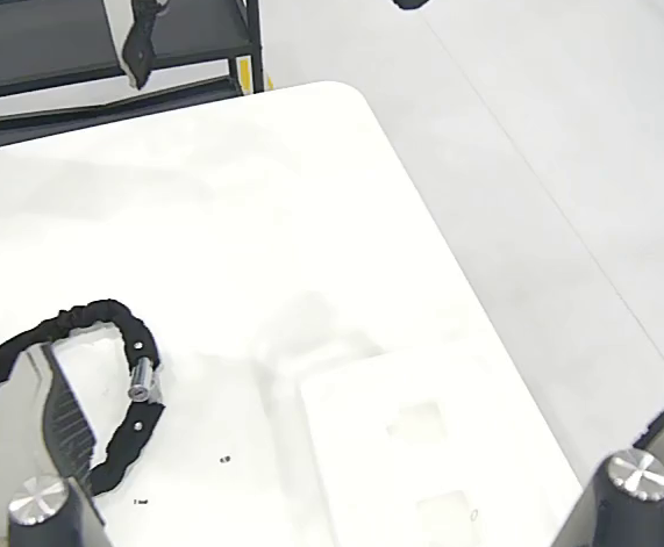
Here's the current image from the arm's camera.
Input: Work out how much farther the point at (583, 44) lies from the camera than the point at (543, 532) does. In cm, please. Reply in plain English.
Output: Along the optical axis, the point at (583, 44) is offset behind the point at (543, 532) by 143.9 centimeters.
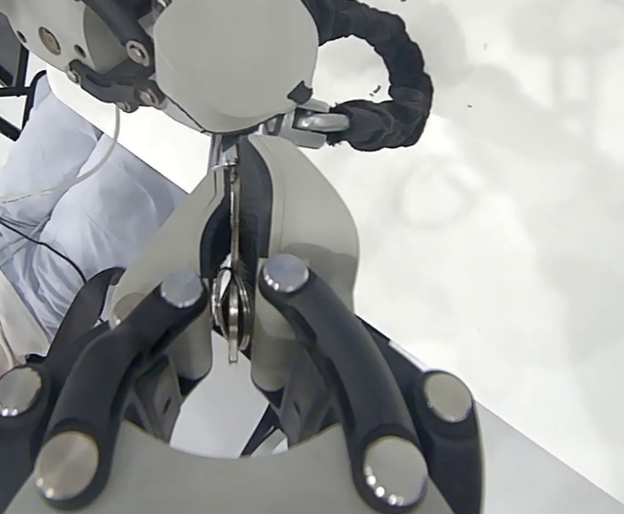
Input: Work out how much farther the point at (35, 48) lies from the camera than the point at (59, 459) does. In cm, please. Reply in plain English.
Output: Along the optical axis, the point at (35, 48) is offset behind the point at (59, 459) by 9.5 centimeters.
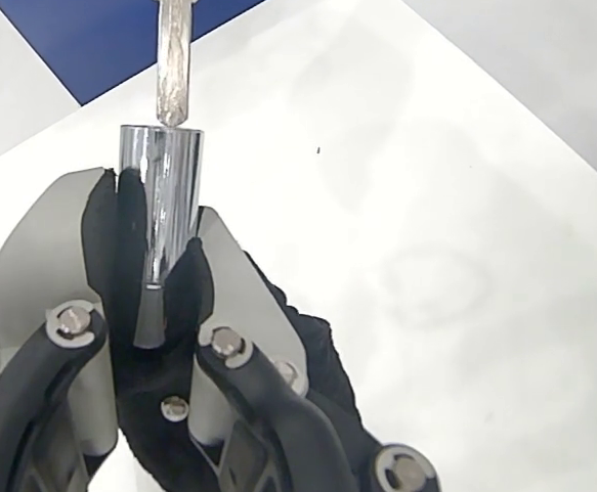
Input: Work out how much farther the point at (494, 48) lies from the camera than the point at (82, 309) does. In cm, please. Reply in plain English.
Output: Along the optical axis, the point at (494, 48) is offset behind the point at (82, 309) by 121.4 centimeters.
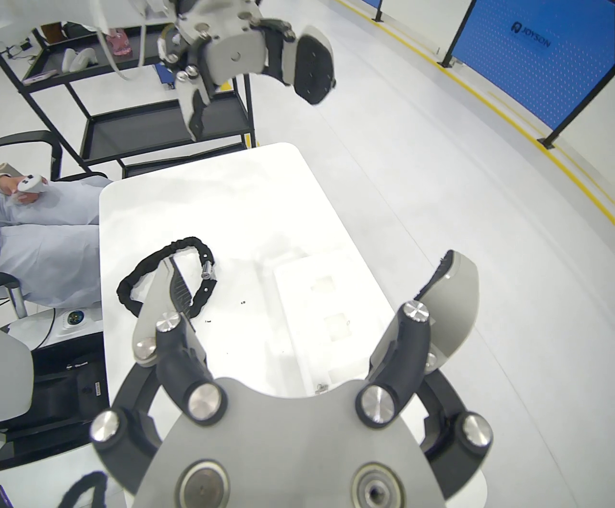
Input: Work out how much farther the point at (478, 334) lies from the camera than the point at (125, 341) does. In cm, please. Reply in plain English.
Output: Along the optical axis, the point at (478, 334) is offset behind the point at (125, 341) by 65.1 centimeters.
